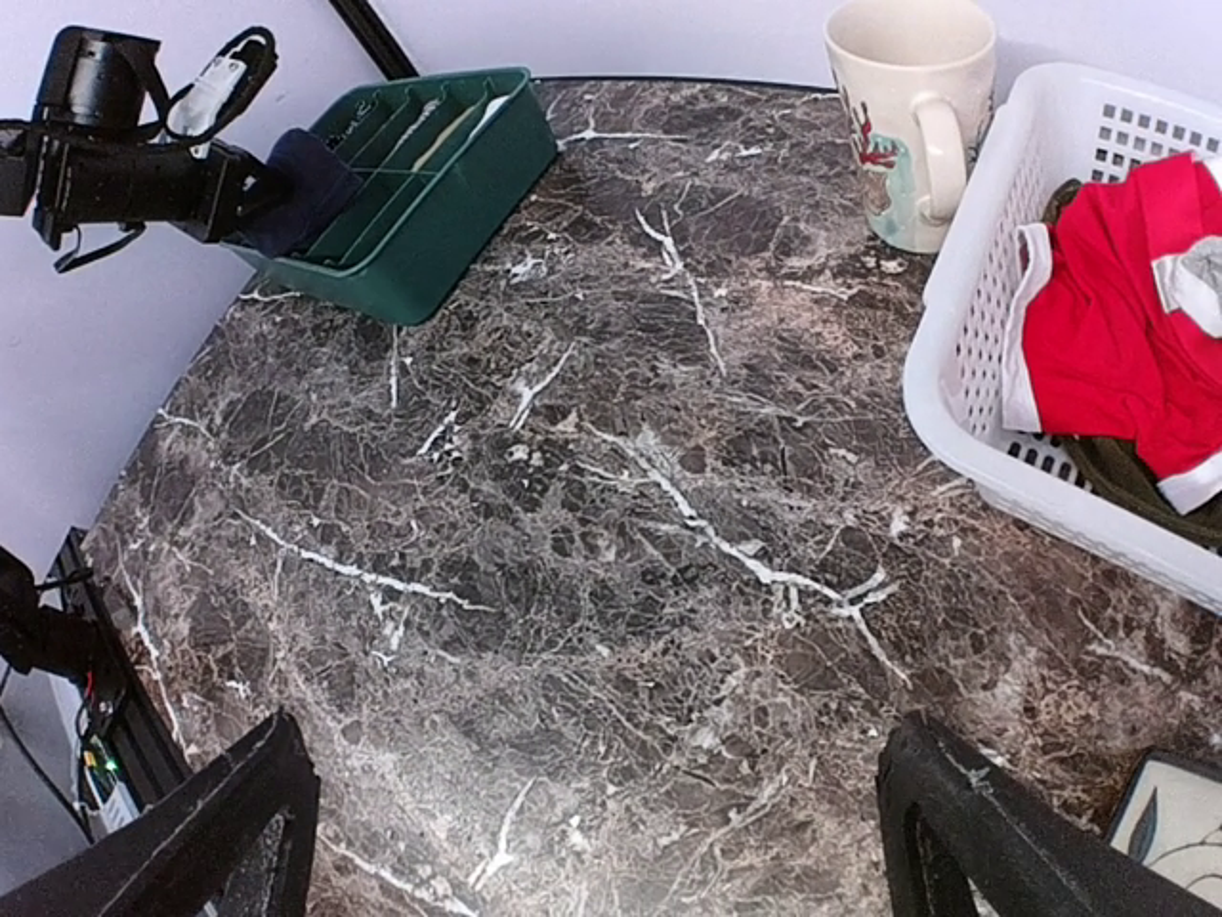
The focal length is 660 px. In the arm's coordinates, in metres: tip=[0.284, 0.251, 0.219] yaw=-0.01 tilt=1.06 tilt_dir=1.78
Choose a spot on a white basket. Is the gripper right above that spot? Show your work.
White basket: pixel (1072, 123)
Spot straight below the gripper: (763, 810)
Offset right in the image ≈ 0.238 m
Offset up in the image ≈ 0.283 m
Image right, in the arm's axes = (cos(yaw), sin(yaw)) = (cos(-0.01), sin(-0.01)) = (1.000, -0.010)
Image up, in the arm's axes = (-sin(yaw), cos(yaw)) = (0.010, 1.000)
Move = offset right · image right + offset up · image up = 0.238 · (1.000, -0.010) + 0.283 · (0.010, 1.000) = (0.241, 0.281) m
Target = tip + move = (0.284, 0.251) + (0.241, 0.281) = (0.525, 0.532) m
Length of the move = √(0.241² + 0.281²) = 0.370 m
Lined up (within 0.02 m)? 0.370 ≥ 0.02, so no
